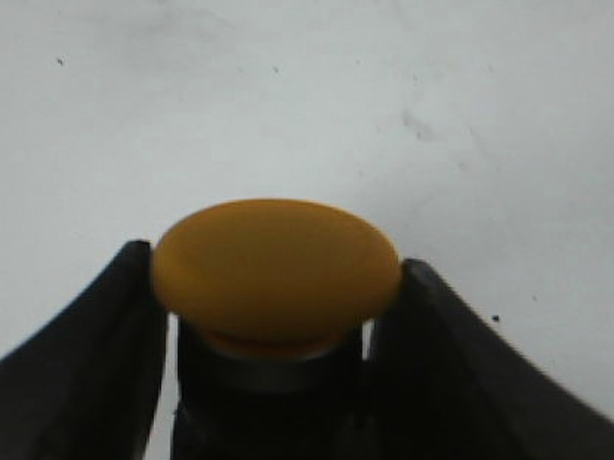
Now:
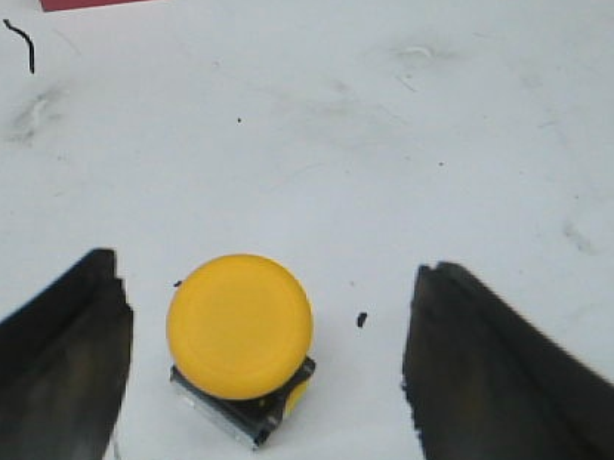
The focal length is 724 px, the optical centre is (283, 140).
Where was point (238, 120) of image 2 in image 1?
[59, 62]
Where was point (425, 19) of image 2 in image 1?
out of view
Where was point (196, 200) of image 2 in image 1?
[34, 163]
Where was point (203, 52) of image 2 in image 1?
out of view
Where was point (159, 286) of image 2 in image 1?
[17, 258]
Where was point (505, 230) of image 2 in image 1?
[344, 130]
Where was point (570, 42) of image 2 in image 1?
out of view
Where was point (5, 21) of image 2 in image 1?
out of view
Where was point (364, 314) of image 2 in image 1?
hidden
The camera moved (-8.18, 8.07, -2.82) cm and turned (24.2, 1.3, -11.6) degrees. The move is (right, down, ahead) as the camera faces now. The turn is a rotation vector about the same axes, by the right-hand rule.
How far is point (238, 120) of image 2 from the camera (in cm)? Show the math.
Match in image 1: (59, 62)
Lens distortion: small
Corrected for the turn = (59, 62) rotated by (-24.2, -1.3, 11.6) degrees = (22, 326)
Parallax in x = 22 - 238 = -216 px
Pixels from centre = 22 - 283 = -261 px
Depth = (focal length * move right - pixels from centre * move ahead) / parallax = (724 * (-8.18) - (-261) * (-2.82)) / (-216) = (-5922.32 - 736.02) / (-216) = -6658.34 / (-216) = 30.8 cm
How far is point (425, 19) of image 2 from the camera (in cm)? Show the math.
Match in image 1: out of view, so can't triangulate
Depth: about 34.4 cm
